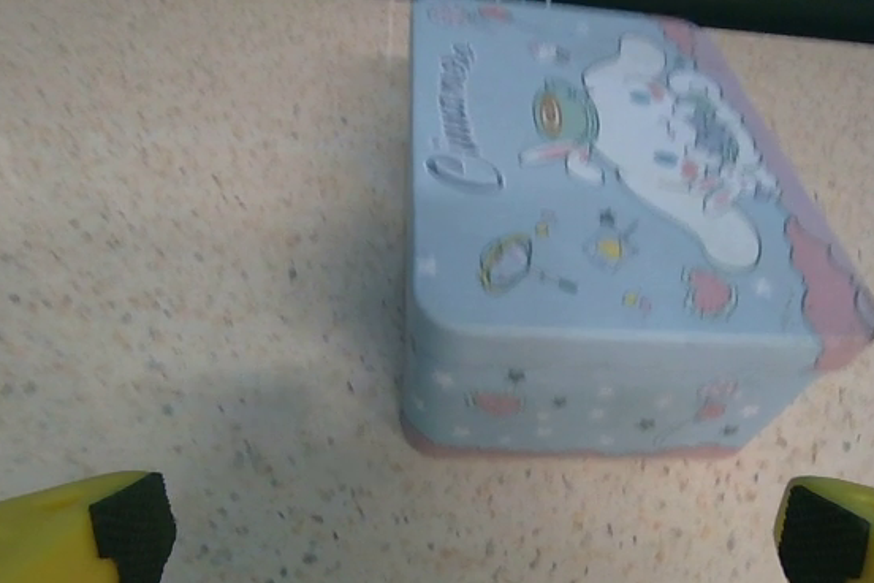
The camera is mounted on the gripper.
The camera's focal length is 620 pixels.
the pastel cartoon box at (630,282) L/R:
Right
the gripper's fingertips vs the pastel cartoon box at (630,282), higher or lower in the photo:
Lower
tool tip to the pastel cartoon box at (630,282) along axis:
7.9 cm
